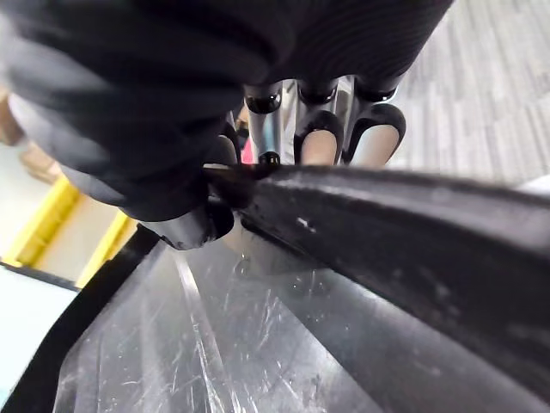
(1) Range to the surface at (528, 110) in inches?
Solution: About 26.6 inches
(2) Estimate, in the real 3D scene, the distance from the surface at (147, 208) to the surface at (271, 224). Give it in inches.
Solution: About 1.3 inches
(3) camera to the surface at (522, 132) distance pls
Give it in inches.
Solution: About 26.4 inches
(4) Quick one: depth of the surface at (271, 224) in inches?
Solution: About 3.0 inches
